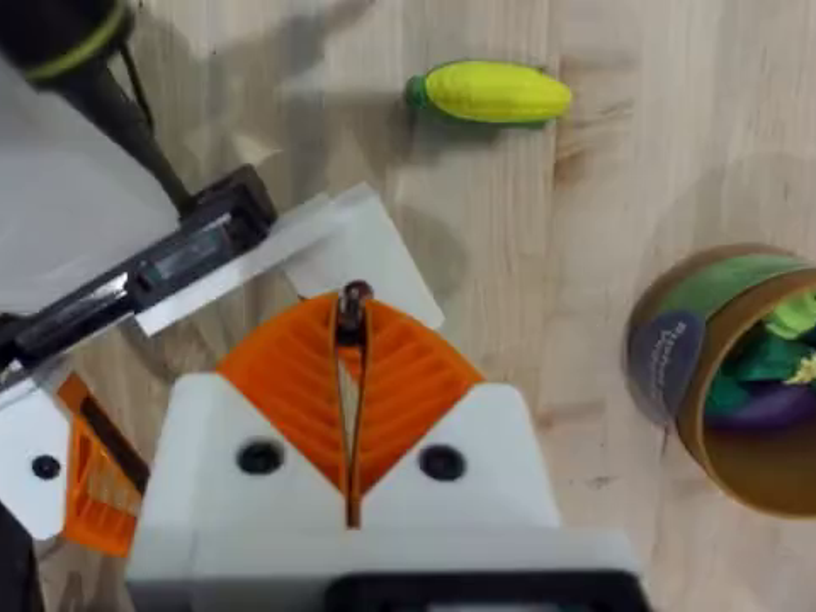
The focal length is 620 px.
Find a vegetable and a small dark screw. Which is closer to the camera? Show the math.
Vegetable: at (487, 90), depth ~ 33.6 cm
Small dark screw: at (352, 306), depth ~ 18.6 cm
Depths: 18.6 < 33.6
Answer: small dark screw
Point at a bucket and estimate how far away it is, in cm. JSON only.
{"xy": [767, 470], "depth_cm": 36.6}
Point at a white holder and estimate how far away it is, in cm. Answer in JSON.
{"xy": [342, 238], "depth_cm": 20.4}
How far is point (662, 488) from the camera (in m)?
0.439
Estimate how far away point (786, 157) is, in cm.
37.8
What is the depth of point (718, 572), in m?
0.460
